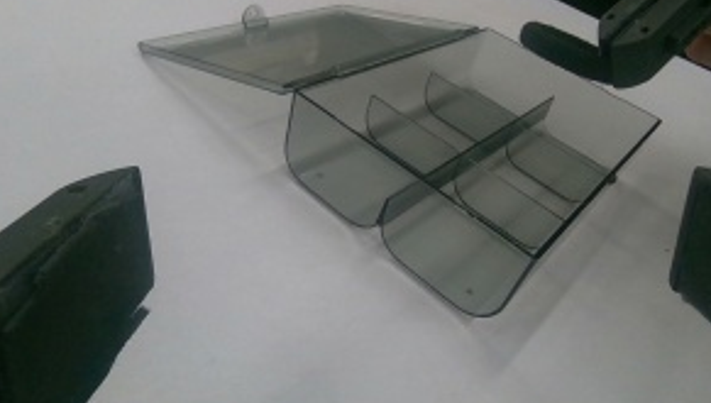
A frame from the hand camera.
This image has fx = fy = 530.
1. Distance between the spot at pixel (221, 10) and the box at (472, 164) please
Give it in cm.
21.9 centimetres
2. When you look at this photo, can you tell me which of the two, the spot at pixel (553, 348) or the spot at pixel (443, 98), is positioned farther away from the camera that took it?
The spot at pixel (443, 98)
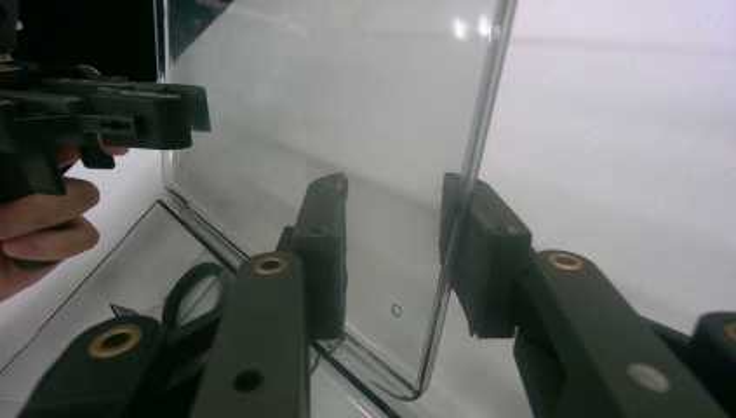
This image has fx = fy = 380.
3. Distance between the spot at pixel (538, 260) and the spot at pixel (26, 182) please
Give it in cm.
23.9 centimetres
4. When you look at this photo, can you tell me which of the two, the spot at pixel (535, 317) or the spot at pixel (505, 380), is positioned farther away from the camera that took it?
The spot at pixel (505, 380)
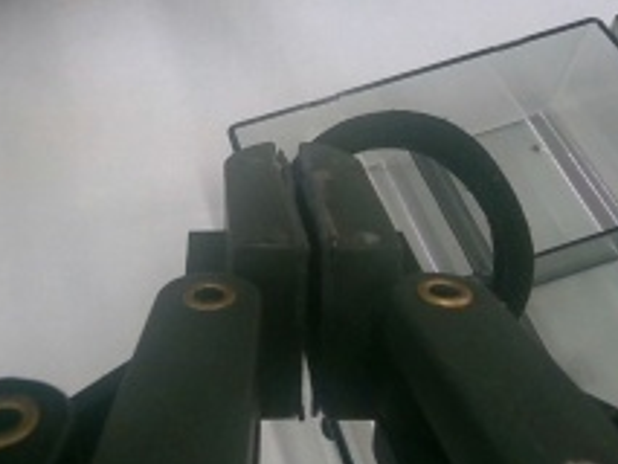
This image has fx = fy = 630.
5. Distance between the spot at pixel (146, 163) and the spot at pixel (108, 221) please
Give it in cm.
2.7 centimetres
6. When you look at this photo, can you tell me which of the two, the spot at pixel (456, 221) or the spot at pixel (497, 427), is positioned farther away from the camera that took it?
The spot at pixel (456, 221)
